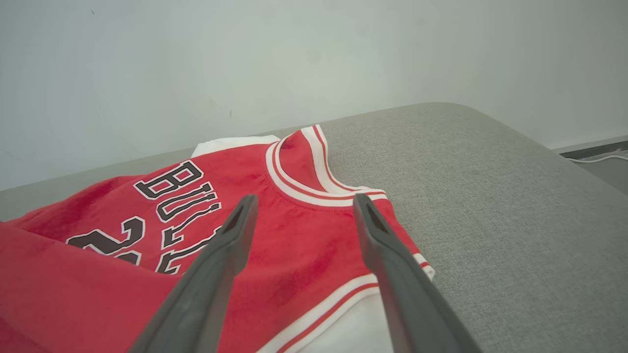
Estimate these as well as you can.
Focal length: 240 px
Does the point at (468, 57) or the garment near (274, 230) sit farther from the camera?

The point at (468, 57).

Estimate the camera's range to the point at (299, 115).

53.9 cm.

What distance separates the point at (431, 152) from the camera?

27.1 cm.

I'd like to know which is nearer the camera: the point at (170, 184) or the point at (396, 299).

The point at (396, 299).

how far is the garment near (274, 230) from the point at (299, 115) in real life

38.7 cm.

More than 80 cm between the camera and the point at (94, 100)?

Nope.

How far does the point at (507, 187) lie from the point of view of this shot?

21.4 cm.

Measure how far the point at (170, 184) and the point at (94, 100) are from each other.

42.6 cm.

